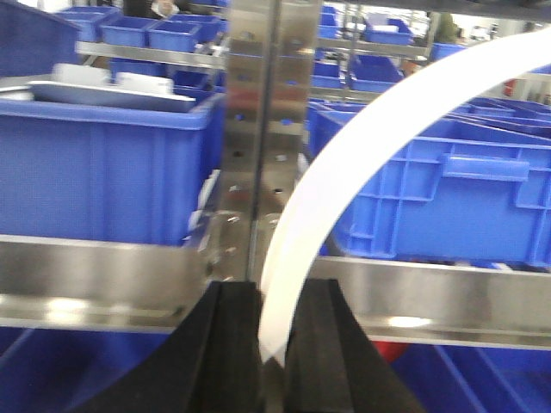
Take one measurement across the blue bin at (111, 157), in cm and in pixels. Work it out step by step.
True size ≈ 15.1 cm
Endpoints: (111, 107), (111, 240)
Size in the image = 240 - 107 = 133 px
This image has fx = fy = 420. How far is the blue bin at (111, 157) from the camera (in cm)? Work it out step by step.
Depth = focal length × true size / size in the image = 420 × 15.1 / 133 = 47.7 cm
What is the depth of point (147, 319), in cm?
48.6
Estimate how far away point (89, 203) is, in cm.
46.6
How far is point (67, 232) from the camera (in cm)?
47.9
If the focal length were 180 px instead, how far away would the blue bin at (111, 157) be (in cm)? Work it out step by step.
Depth = focal length × true size / size in the image = 180 × 15.1 / 133 = 20.4 cm
